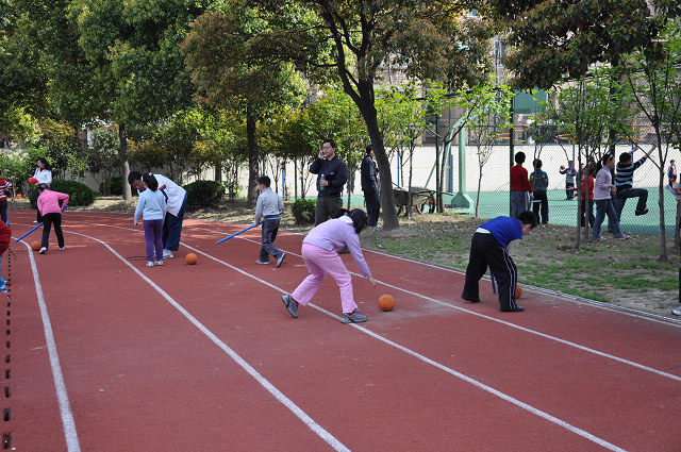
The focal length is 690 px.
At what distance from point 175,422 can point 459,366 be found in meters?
2.57

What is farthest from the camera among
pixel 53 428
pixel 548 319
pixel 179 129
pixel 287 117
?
pixel 179 129

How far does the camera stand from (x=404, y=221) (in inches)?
706

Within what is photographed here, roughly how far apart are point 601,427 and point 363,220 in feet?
11.8

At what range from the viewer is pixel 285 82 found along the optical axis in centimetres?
2028

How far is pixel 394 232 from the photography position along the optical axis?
1545 cm

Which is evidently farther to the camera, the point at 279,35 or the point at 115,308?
the point at 279,35

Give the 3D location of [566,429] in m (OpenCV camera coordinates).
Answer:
(1.55, 1.39, 4.75)

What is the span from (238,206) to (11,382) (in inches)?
741

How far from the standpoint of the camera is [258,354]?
663cm

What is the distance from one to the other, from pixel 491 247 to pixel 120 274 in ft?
20.2

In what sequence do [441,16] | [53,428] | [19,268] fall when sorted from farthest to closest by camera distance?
1. [441,16]
2. [19,268]
3. [53,428]

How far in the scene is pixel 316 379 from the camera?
589 centimetres

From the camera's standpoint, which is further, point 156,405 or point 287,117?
point 287,117

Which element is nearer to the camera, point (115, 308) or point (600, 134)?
point (115, 308)

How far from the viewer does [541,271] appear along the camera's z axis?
10898 mm

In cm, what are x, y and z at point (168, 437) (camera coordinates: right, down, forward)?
(-116, 143, 468)

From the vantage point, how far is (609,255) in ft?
39.2

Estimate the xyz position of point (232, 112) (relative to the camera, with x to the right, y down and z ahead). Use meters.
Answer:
(-3.47, -3.66, 22.28)

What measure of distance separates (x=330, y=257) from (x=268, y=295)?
1999 millimetres

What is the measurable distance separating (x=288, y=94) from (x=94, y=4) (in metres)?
6.94

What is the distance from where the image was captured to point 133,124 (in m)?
23.6

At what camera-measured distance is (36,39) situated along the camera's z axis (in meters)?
26.3
